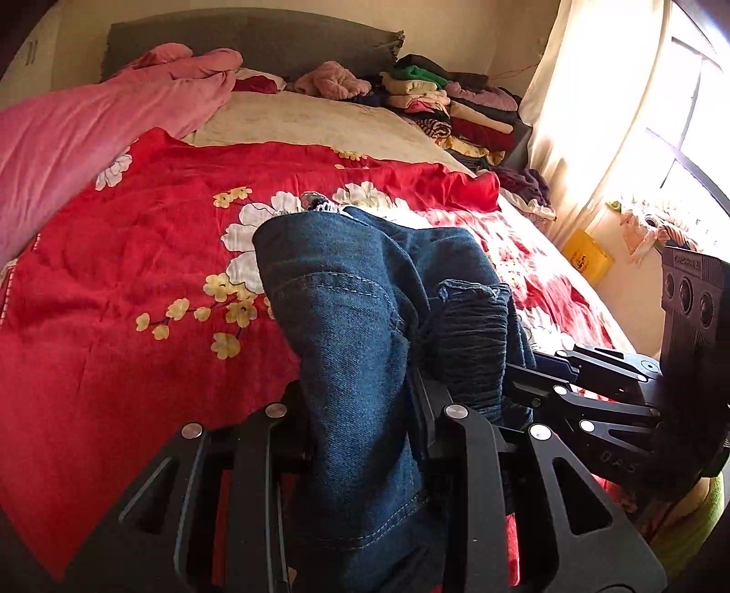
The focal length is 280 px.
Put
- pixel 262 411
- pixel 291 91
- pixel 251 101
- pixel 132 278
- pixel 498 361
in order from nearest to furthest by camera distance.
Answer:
pixel 262 411
pixel 498 361
pixel 132 278
pixel 251 101
pixel 291 91

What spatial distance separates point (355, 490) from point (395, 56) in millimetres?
2259

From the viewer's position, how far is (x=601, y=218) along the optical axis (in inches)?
47.25

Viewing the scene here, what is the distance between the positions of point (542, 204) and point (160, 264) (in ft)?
5.752

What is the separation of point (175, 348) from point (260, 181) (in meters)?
0.241

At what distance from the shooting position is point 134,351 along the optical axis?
0.506 feet

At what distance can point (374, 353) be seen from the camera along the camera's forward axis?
93 mm

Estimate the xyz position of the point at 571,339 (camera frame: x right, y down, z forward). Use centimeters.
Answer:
(28.0, 6.6, 29.9)

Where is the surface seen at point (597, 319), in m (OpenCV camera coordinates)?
(0.418, 0.050, 0.371)

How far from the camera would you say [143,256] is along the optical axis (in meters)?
0.205

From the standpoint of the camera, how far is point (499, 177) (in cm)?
144.1

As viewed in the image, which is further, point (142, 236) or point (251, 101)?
point (251, 101)

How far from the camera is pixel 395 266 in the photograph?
0.136 metres

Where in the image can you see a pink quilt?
(69, 132)

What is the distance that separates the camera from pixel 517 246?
0.451 meters

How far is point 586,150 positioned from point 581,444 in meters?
1.931

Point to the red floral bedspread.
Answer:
[114,274]

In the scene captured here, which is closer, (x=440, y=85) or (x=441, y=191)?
(x=441, y=191)

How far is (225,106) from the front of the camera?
797mm
